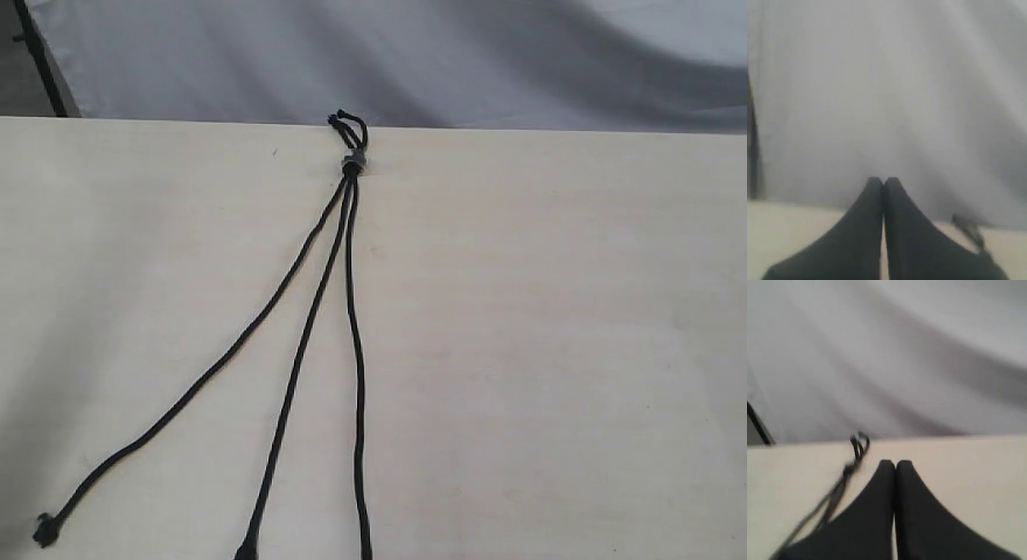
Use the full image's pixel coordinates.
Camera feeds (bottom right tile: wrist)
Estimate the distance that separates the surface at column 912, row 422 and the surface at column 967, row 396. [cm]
17.4

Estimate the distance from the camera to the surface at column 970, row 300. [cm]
60.3

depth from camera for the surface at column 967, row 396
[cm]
74.3

